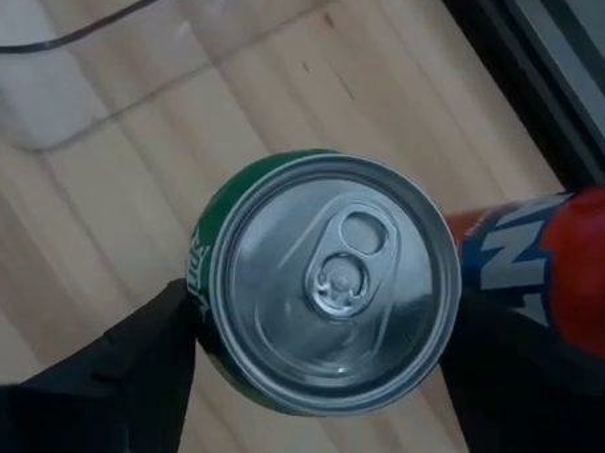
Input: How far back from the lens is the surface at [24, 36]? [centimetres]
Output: That's 19.6 cm.
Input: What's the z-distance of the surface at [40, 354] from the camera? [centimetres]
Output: 18.6 cm.
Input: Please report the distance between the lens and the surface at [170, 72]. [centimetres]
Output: That's 20.9 cm.
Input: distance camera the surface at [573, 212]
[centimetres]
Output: It's roughly 13.1 cm from the lens.
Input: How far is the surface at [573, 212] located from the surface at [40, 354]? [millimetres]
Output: It's about 215 mm.
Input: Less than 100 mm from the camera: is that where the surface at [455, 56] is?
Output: no
